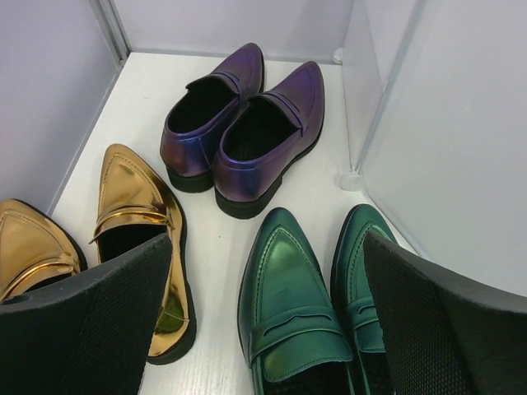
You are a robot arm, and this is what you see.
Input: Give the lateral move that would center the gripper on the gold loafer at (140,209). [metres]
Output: 0.138 m left.
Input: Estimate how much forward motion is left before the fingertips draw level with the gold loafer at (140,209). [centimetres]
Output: 13.7 cm.
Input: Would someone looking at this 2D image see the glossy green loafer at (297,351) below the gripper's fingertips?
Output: Yes.
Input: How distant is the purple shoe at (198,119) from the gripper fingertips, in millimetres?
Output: 324 mm.
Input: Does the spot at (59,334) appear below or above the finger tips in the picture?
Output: Below.
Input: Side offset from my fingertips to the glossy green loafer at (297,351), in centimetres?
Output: 2.7 cm right.
